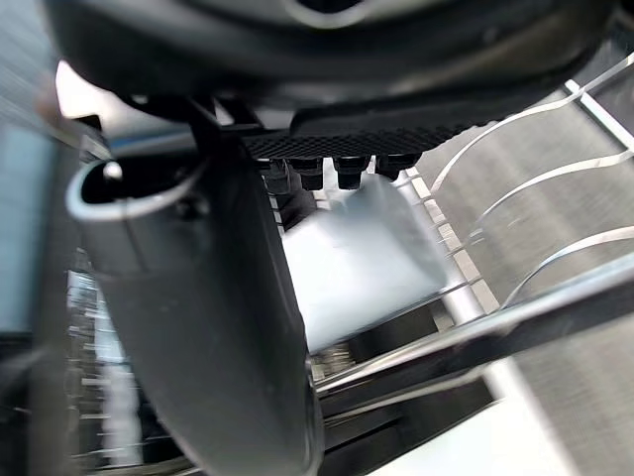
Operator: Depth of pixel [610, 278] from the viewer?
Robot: Around 11.3 cm.
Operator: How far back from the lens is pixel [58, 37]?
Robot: About 4.2 cm.
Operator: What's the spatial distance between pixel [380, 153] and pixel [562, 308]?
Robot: That's roughly 10.6 cm.
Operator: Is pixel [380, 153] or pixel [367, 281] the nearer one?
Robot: Pixel [380, 153], it seems.
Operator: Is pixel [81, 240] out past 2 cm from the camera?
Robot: Yes.
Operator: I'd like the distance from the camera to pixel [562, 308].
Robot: Roughly 12.2 cm from the viewpoint.
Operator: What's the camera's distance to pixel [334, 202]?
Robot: Depth: 13.1 cm.
